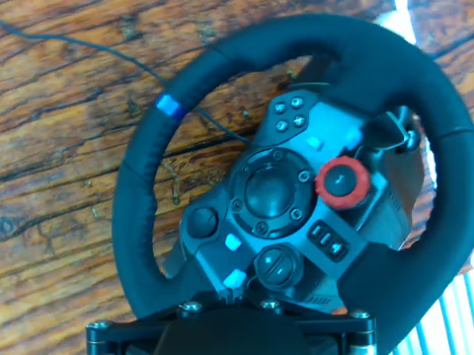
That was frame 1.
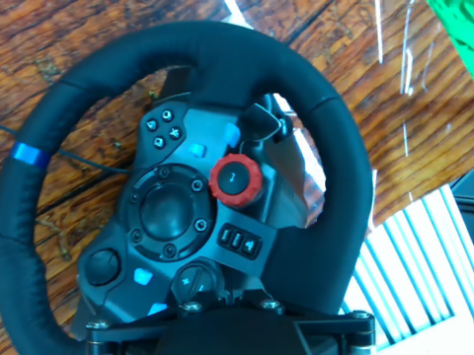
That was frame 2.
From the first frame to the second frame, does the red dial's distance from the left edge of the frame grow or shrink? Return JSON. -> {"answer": "shrink"}
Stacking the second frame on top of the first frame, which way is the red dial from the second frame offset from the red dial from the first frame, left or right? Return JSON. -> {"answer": "left"}
